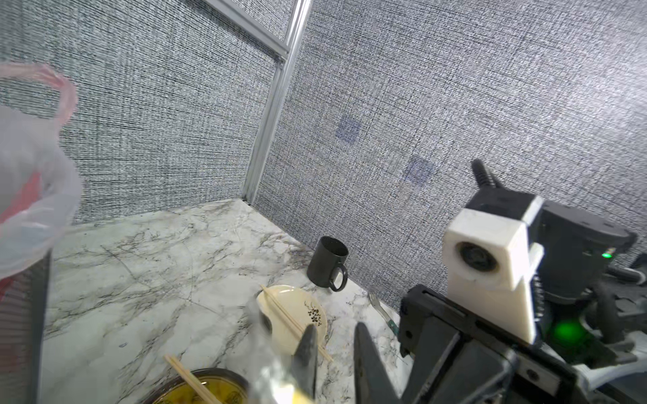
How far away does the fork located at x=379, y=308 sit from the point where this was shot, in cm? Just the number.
58.8
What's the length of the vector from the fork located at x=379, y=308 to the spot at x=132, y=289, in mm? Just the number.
515
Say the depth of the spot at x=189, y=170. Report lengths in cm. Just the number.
60.7
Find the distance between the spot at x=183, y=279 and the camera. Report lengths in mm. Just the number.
418
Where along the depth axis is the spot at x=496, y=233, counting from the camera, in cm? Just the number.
10.1
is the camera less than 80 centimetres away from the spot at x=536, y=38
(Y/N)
Y
